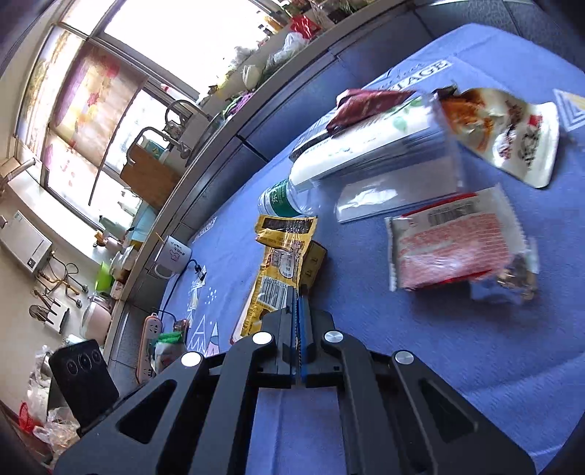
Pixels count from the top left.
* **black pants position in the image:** Not in view.
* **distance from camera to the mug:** 55.6 centimeters.
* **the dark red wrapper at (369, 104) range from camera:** 13.1 centimeters.
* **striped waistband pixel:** Not in view.
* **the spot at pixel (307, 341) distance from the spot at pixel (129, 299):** 140.8 centimeters.
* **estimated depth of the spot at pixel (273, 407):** 15.3 centimeters.
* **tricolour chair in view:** No.
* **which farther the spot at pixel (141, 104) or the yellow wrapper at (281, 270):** The spot at pixel (141, 104).
